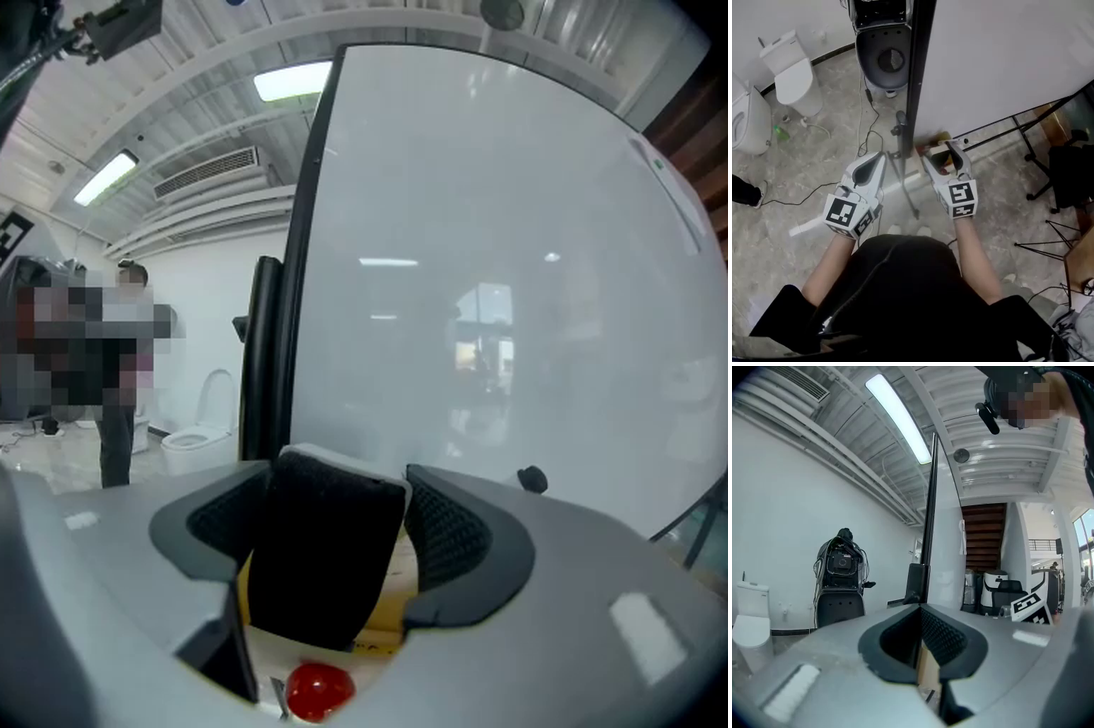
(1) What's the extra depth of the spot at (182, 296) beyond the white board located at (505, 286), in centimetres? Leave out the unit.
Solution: 204.9
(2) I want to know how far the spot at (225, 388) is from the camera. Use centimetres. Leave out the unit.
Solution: 191.7
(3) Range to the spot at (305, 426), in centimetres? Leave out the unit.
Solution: 15.4
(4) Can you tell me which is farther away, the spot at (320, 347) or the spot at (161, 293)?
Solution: spot at (161, 293)
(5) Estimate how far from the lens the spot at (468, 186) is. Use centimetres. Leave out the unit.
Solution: 15.5
